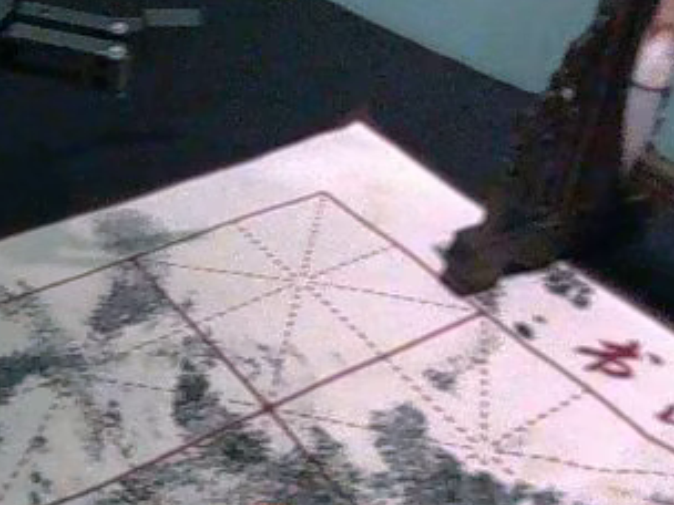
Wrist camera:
In this picture, how far from the camera is pixel (395, 111) in centimetres? Digits only.
Answer: 47.4
Between pixel (67, 211) and pixel (149, 127), what's closest to the camera?
Answer: pixel (67, 211)
Depth to pixel (45, 302), please. Give it in centimetres. Digits only.
Answer: 32.2
Pixel (298, 464) — depth in centimetres? Digits only.
Answer: 27.2
From where this photo was taken, how far away is pixel (573, 189) in centimetres? Digits only.
Answer: 34.7
